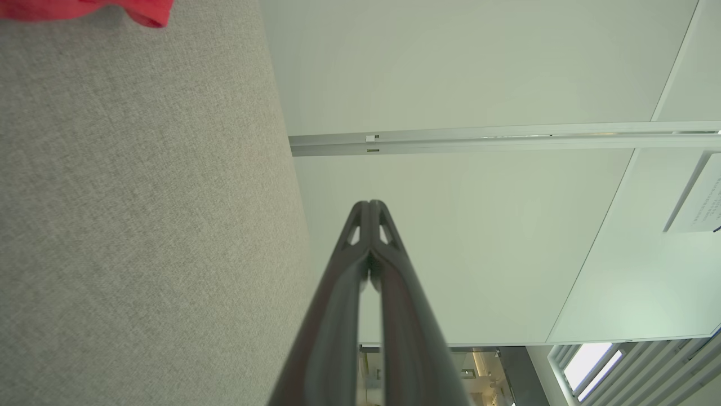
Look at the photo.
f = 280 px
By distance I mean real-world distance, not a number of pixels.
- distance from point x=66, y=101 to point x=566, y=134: 96.4 cm
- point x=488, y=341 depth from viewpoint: 128.9 cm
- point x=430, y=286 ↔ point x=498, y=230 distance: 35.5 cm
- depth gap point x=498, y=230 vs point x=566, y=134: 19.4 cm
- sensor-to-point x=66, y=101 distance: 12.2 cm
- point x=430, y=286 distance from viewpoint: 111.0 cm
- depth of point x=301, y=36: 64.2 cm
